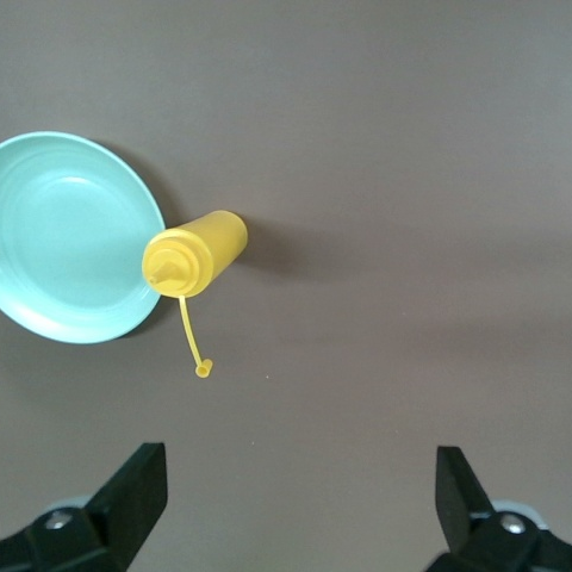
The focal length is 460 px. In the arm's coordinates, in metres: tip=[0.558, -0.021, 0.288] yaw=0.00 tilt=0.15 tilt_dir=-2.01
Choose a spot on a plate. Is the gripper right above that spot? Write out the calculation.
Plate: pixel (58, 217)
Spot straight below the gripper: (339, 274)
Offset right in the picture ≈ -0.269 m
Offset up in the picture ≈ 0.059 m
Picture right, in the arm's axes = (cos(yaw), sin(yaw)) = (cos(0.00), sin(0.00)) = (1.000, 0.000)
Picture up, in the arm's axes = (-sin(yaw), cos(yaw)) = (0.000, 1.000)
Move = offset right × picture right + offset up × picture up = -0.269 × (1.000, 0.000) + 0.059 × (0.000, 1.000) = (-0.269, 0.059) m
Goal = tip + move = (0.558, -0.021) + (-0.269, 0.059) = (0.289, 0.038) m
Distance to move = √((-0.269)² + 0.059²) = 0.275 m
Lined up (within 0.02 m)? 0.275 ≥ 0.02, so no
